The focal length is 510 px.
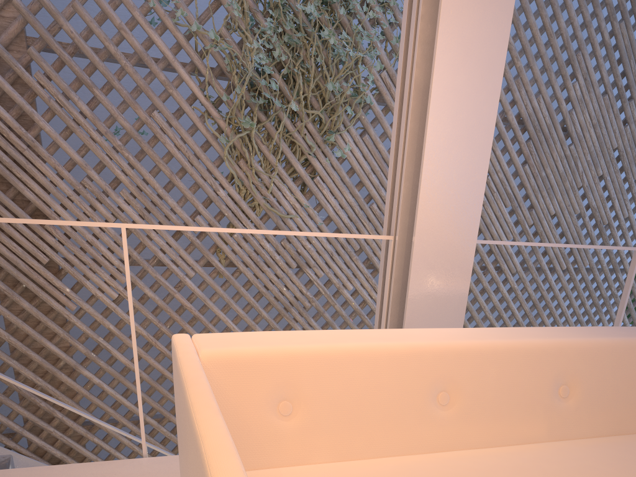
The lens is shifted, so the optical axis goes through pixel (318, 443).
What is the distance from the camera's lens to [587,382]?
0.83 m

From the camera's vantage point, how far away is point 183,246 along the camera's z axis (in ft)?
12.0

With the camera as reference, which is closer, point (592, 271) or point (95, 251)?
point (95, 251)

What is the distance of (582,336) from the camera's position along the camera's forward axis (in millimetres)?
850

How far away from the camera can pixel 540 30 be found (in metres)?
2.69

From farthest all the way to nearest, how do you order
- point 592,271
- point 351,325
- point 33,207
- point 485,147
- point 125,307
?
point 125,307
point 592,271
point 351,325
point 33,207
point 485,147

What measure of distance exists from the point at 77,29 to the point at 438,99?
3195mm

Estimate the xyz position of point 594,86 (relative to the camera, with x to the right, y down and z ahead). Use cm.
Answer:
(156, -201, 288)

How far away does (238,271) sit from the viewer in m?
2.52

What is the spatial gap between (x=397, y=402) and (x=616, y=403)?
1.32 ft

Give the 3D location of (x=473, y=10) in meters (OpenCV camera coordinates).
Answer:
(0.28, -0.78, 0.92)

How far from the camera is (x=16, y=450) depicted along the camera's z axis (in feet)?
7.77

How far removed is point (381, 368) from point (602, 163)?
10.8 feet

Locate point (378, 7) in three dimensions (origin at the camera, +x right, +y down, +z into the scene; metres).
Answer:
(0.26, -1.85, 2.16)

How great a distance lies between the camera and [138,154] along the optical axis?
7.13 ft

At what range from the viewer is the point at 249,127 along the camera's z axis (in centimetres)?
222

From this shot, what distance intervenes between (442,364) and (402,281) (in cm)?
49

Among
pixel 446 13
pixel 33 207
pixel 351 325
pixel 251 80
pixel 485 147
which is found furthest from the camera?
pixel 351 325

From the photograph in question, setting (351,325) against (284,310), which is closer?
(284,310)

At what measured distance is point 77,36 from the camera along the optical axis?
1.90 m

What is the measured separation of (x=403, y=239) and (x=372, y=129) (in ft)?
5.62

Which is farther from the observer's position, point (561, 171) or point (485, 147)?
point (561, 171)

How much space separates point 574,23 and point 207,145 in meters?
2.09
